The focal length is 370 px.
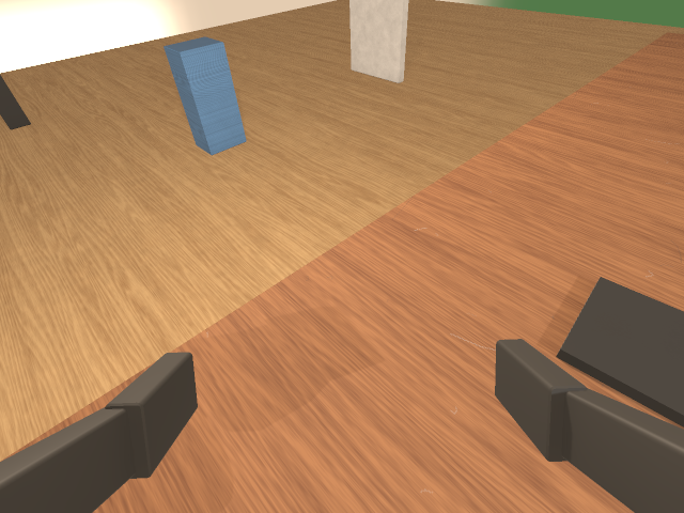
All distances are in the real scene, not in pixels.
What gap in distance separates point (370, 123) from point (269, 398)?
207.8 centimetres

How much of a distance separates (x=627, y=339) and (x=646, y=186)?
0.577 ft

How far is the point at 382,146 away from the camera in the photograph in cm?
187.1

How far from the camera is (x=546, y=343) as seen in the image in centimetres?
19.6

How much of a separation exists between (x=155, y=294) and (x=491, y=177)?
1.16m

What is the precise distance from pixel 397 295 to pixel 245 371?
3.79 inches

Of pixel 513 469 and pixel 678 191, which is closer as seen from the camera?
pixel 513 469

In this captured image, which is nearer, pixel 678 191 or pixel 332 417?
pixel 332 417

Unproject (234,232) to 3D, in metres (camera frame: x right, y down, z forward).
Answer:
(-0.409, -0.091, 1.417)

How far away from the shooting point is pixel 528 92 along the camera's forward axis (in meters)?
2.31

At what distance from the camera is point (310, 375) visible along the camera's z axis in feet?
0.62

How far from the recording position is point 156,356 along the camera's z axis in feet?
3.37

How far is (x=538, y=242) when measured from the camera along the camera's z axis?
0.25 m

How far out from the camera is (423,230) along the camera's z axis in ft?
0.88

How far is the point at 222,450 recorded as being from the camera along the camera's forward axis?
16.4 cm

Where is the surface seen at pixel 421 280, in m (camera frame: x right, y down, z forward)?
(0.050, 0.015, 0.233)

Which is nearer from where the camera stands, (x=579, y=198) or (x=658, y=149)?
(x=579, y=198)
